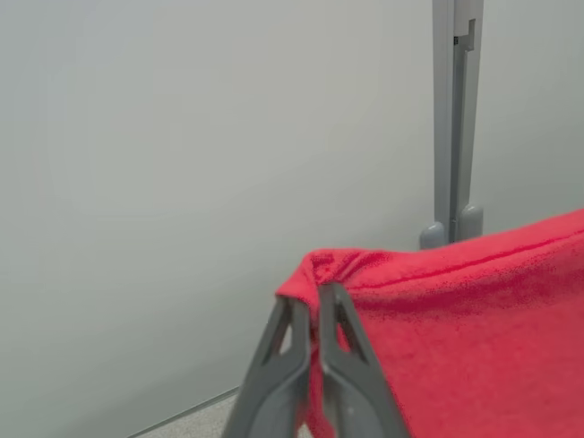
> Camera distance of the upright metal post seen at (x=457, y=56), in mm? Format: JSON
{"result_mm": 517}
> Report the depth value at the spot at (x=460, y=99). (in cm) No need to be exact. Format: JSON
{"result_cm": 55}
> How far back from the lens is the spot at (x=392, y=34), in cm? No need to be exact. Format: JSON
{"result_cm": 47}
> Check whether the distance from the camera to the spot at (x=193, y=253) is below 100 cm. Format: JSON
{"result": true}
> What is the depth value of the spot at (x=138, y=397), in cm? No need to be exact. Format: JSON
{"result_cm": 63}
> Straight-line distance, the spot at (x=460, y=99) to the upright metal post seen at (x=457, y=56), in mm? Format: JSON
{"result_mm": 56}
